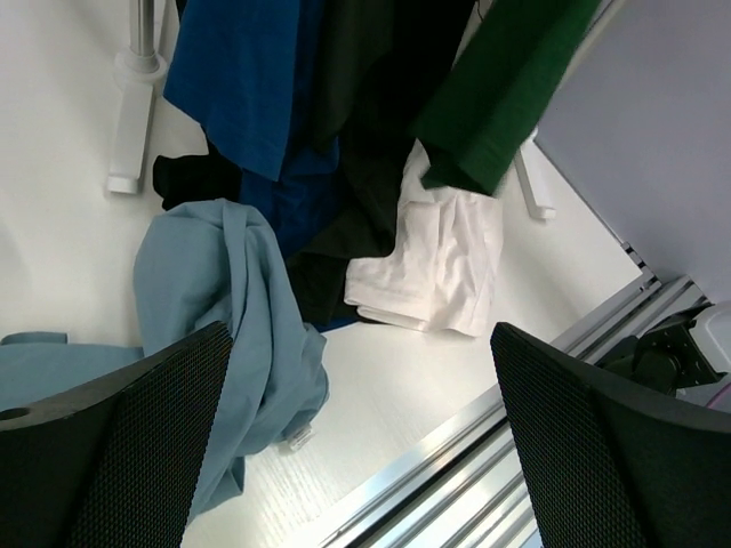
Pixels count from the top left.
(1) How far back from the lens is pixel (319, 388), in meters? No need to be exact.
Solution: 0.39m
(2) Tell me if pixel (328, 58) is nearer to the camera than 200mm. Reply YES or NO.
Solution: NO
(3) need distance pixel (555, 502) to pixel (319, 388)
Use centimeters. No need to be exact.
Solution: 31cm
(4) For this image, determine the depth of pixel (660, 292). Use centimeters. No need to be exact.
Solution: 69cm
